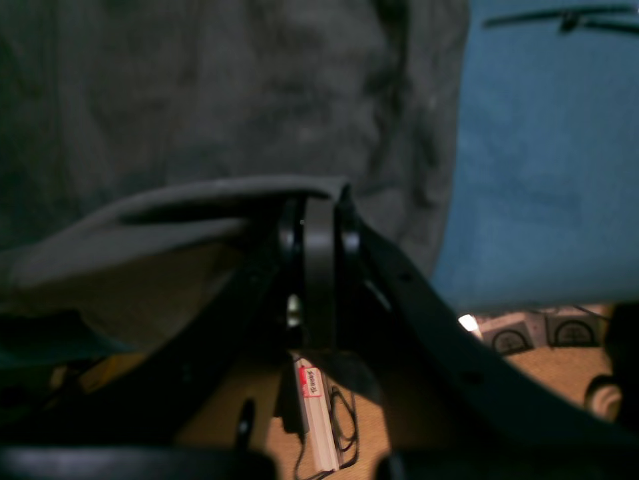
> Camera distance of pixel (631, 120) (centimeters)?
14.3
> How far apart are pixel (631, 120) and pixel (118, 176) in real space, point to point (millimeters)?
219
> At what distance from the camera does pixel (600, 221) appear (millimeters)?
145
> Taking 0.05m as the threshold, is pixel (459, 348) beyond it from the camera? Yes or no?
Yes.
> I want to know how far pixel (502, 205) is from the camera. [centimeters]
15.6
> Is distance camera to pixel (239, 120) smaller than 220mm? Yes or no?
Yes.
